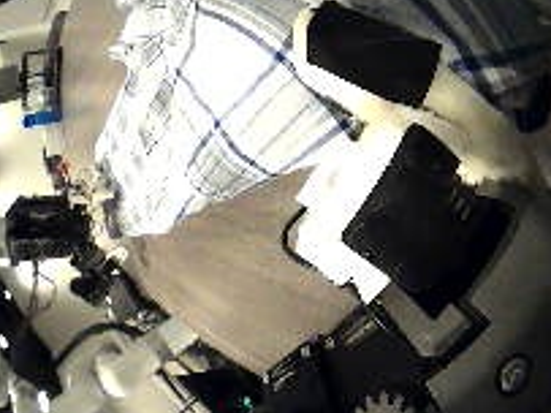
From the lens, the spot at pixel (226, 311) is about 25.9 cm away.
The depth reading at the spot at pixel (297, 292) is 18.1 cm.
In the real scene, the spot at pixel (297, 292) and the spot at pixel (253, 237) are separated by 6.5 cm, point to point.
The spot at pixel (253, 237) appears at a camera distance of 18.9 cm.
